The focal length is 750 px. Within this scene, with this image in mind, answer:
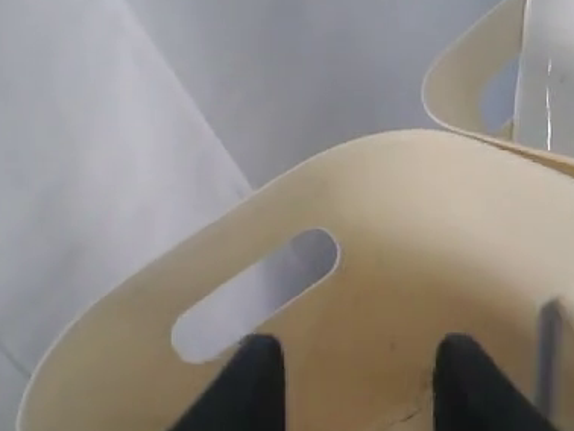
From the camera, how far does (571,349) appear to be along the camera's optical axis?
27.8 cm

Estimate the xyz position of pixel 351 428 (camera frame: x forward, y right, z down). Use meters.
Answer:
(0.361, 0.031, 0.102)

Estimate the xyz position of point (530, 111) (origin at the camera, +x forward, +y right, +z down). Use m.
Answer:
(0.342, 0.114, -0.049)

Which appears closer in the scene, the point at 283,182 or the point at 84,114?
the point at 283,182

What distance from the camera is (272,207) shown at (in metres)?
0.308

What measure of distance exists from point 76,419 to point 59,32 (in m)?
0.203

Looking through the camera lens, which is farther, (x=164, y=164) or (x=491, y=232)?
(x=164, y=164)

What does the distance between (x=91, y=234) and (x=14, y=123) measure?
0.252 ft

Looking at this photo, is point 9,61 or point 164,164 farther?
point 164,164

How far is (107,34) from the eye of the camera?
0.387 m

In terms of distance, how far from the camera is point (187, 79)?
412 mm

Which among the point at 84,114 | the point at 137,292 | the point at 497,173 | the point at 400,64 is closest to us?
the point at 497,173

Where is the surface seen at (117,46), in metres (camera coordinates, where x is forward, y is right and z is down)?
(0.392, -0.087, -0.087)

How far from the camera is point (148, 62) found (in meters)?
0.401

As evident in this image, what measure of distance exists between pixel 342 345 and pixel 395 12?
212 mm

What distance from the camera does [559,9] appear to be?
32.6cm

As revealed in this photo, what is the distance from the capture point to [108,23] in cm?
38.5

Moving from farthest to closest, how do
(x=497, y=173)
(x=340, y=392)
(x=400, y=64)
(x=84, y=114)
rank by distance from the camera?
(x=400, y=64) → (x=84, y=114) → (x=340, y=392) → (x=497, y=173)

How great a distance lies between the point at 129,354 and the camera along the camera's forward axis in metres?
0.288

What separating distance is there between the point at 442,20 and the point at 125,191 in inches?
8.67

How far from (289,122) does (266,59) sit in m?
0.041

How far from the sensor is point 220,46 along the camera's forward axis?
0.410 metres

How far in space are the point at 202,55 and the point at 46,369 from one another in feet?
0.663
